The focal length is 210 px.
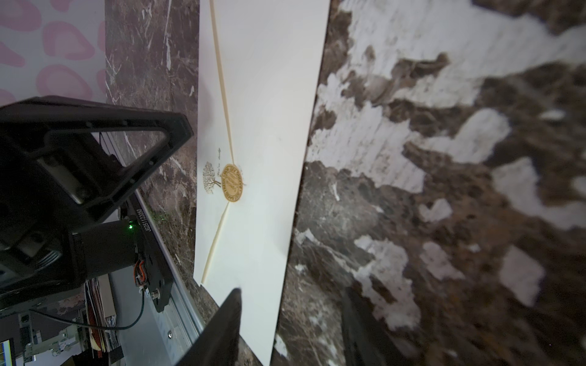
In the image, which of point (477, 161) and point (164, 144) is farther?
point (164, 144)

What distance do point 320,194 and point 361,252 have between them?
31 mm

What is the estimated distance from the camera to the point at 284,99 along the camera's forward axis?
4.29 inches

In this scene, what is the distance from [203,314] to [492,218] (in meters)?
0.233

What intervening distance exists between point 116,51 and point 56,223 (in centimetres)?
32.6

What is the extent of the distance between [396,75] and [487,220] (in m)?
0.054

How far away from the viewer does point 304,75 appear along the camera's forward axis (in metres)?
0.100

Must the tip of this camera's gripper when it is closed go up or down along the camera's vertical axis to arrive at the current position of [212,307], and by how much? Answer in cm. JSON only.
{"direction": "down", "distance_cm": 5.6}

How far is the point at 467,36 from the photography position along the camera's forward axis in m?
0.062

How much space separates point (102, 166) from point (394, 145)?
0.559 ft

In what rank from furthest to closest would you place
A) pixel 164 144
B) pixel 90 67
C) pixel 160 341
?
pixel 90 67 > pixel 160 341 > pixel 164 144

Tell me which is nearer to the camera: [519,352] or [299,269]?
[519,352]

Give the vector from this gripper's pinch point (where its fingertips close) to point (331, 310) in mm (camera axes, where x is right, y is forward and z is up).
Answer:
(20, 8, -9)

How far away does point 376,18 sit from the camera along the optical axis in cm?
7.7

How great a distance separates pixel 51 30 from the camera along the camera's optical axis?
1.142ft

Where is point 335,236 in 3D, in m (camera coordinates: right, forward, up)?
(0.021, 0.098, -0.023)

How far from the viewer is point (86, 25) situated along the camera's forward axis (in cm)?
36.9

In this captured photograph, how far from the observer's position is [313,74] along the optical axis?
0.318 ft

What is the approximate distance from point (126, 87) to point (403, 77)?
1.225 ft

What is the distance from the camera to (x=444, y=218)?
2.75 inches

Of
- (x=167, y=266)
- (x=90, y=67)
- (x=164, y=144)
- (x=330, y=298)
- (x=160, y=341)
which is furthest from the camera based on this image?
(x=90, y=67)

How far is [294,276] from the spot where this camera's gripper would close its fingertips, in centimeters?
2.3

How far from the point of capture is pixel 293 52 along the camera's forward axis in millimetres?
103

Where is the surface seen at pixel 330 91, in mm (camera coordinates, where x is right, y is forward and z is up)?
(18, 92, 39)

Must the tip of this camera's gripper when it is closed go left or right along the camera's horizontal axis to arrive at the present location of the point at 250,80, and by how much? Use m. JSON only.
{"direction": "left", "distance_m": 0.025}

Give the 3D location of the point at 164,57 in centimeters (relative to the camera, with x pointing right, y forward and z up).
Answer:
(-12.4, 20.3, 11.6)
